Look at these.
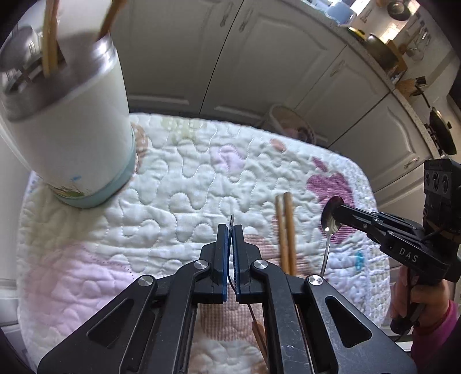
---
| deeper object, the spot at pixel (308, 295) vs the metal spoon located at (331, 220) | the metal spoon located at (331, 220) |
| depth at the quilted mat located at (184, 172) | 17.5 centimetres |
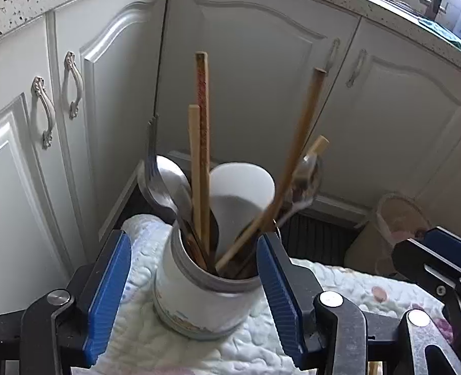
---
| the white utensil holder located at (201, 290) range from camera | 21.5 centimetres |
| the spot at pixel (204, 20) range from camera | 67.0 centimetres |
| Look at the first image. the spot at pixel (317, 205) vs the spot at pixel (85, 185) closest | the spot at pixel (85, 185) |
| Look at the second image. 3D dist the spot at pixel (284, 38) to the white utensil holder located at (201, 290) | 64.2 centimetres |
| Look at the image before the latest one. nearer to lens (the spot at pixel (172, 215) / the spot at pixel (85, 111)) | the spot at pixel (85, 111) |
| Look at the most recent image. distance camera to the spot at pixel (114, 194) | 77.2 centimetres |
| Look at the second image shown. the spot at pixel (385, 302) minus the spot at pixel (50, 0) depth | 12.3 centimetres |
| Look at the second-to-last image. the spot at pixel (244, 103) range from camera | 79.4 centimetres |
